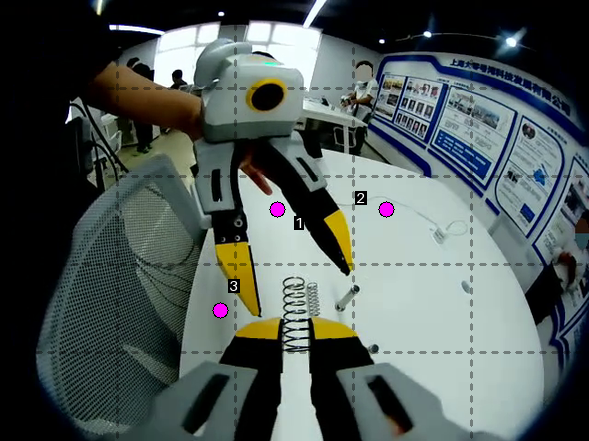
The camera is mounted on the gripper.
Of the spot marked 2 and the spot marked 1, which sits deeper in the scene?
the spot marked 2

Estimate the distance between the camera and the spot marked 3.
about 236 millimetres

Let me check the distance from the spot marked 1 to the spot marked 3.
about 252 millimetres

